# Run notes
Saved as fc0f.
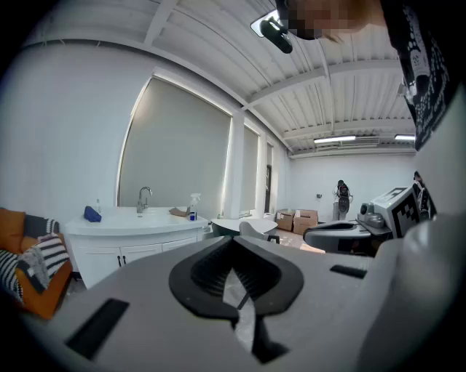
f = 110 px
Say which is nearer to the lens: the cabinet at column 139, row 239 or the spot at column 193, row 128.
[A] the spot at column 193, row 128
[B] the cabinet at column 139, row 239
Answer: B
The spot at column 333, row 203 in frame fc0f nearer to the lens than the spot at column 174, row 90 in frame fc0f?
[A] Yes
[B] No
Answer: B
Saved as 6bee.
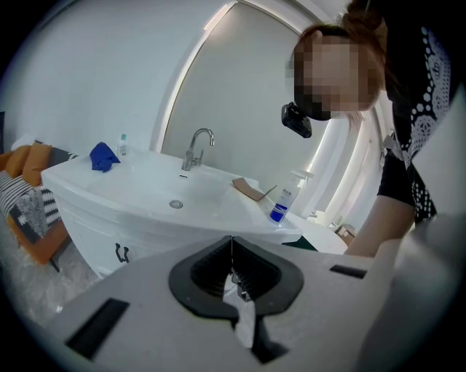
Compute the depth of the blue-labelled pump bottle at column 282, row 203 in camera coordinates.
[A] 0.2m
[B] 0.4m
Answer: B
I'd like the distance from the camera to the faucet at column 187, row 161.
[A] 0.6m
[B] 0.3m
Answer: A
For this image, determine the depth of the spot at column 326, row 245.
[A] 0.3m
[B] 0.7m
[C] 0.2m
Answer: B
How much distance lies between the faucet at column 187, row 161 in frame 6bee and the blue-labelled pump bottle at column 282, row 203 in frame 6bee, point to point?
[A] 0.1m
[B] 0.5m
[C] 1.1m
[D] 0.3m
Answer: B
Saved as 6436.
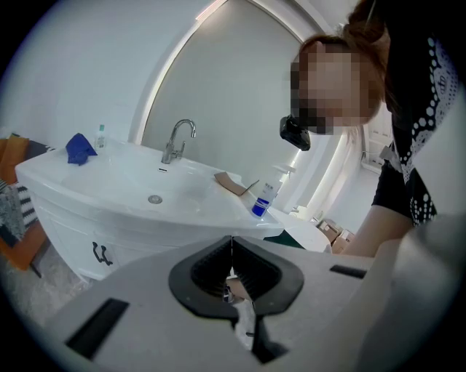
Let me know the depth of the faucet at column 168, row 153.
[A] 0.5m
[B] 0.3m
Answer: A
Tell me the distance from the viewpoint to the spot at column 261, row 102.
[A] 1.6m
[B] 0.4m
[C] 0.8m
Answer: C
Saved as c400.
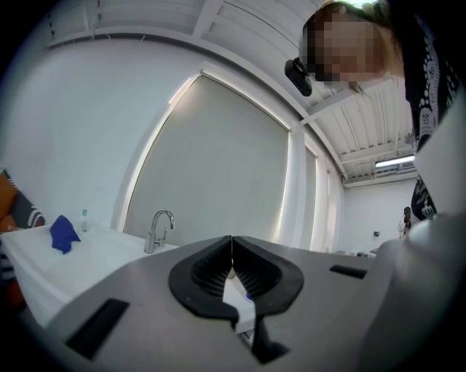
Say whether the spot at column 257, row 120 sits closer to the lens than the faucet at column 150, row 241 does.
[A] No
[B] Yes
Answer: A
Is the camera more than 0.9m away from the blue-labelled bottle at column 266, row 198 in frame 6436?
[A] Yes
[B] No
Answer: B
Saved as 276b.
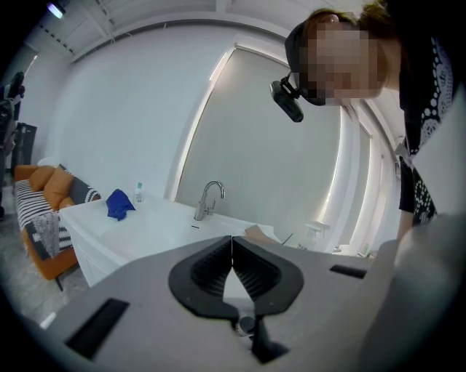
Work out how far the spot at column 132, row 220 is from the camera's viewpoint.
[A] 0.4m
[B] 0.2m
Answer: A
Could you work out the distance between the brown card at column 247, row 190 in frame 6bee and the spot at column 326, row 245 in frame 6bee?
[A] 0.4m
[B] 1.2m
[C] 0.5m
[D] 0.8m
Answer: D
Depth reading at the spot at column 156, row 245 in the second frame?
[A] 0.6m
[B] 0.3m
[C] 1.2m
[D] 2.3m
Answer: B
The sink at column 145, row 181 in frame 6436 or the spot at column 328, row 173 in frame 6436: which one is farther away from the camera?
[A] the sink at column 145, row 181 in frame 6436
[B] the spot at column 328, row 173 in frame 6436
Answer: B
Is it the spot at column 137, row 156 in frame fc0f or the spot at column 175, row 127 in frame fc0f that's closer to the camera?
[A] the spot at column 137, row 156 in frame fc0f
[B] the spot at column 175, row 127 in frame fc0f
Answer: A
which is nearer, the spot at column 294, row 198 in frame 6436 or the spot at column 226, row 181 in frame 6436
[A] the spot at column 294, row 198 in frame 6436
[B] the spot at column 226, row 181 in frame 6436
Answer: B
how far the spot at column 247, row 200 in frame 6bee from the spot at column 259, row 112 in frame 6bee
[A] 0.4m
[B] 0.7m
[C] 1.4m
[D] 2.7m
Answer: B
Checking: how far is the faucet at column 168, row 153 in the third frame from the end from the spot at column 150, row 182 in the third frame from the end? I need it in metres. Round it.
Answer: 0.2m
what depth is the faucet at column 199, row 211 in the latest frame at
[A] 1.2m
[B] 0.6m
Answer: B
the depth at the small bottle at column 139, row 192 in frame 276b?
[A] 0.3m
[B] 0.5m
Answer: B
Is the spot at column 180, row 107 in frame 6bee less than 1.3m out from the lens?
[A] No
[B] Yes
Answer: B
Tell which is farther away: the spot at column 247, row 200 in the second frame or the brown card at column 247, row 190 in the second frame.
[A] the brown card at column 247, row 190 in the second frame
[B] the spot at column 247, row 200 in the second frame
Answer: A
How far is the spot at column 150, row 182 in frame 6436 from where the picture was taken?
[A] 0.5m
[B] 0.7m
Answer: A
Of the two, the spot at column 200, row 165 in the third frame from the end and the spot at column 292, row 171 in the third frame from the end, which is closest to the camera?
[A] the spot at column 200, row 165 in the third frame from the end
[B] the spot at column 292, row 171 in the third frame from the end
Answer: B
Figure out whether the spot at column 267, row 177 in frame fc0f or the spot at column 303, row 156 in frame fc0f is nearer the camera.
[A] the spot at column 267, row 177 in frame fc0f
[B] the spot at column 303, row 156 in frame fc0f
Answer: A
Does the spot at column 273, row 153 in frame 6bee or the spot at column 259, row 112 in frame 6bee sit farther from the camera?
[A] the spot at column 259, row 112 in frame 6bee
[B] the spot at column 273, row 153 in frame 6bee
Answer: B
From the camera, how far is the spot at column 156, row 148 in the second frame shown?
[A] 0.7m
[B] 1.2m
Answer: A
